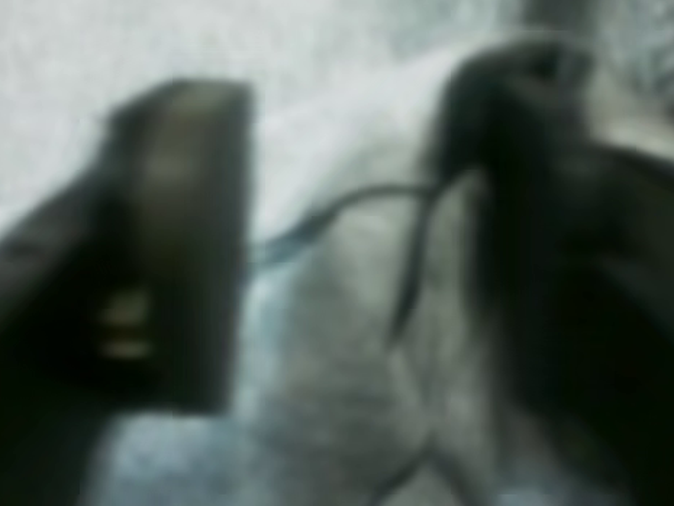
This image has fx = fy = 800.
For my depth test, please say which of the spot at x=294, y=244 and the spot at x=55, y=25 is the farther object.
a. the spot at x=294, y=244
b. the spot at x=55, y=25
b. the spot at x=55, y=25
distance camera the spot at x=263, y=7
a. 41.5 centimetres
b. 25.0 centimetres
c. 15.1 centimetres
c. 15.1 centimetres
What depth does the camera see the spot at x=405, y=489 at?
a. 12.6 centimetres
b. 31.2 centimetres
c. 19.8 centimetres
a. 12.6 centimetres
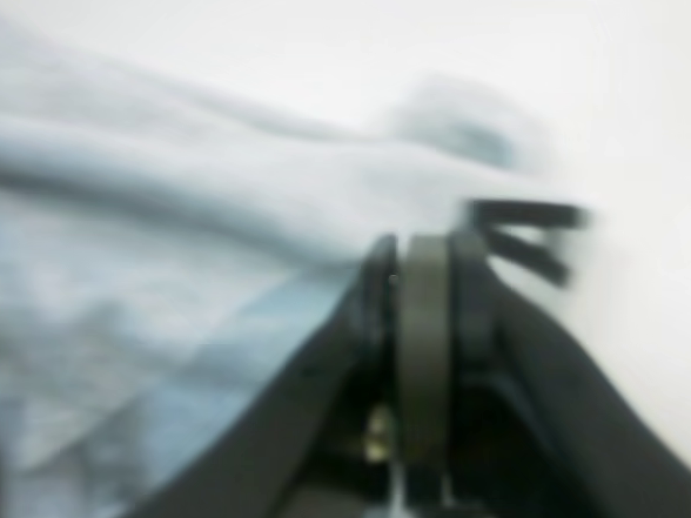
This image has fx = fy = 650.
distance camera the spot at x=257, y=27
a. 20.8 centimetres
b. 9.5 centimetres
a. 20.8 centimetres
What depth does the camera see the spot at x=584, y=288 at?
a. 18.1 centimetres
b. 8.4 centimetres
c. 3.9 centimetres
a. 18.1 centimetres
